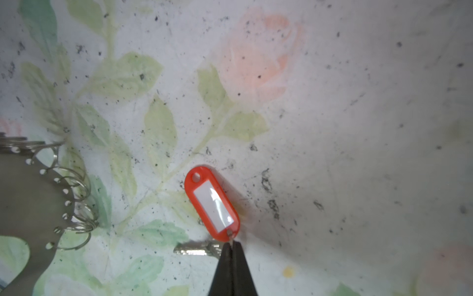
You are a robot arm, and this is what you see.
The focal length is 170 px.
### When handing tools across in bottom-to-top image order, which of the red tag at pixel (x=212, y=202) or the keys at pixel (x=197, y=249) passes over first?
The keys

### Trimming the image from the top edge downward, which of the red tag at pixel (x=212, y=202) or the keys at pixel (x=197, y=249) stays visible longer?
The keys

